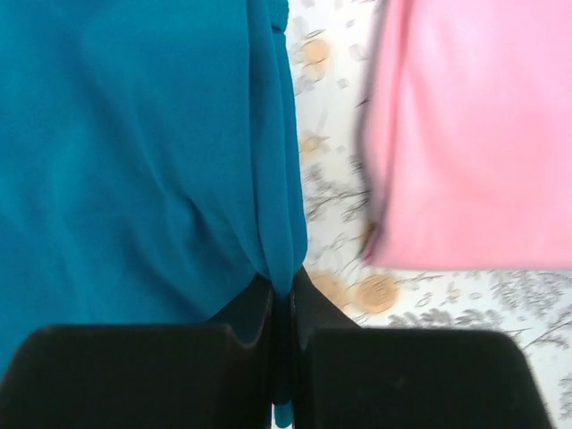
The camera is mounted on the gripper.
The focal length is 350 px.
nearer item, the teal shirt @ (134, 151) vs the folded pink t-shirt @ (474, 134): The teal shirt
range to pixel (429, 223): 7.5in
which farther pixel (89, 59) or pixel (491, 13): Pixel (491, 13)
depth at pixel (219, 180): 5.3in
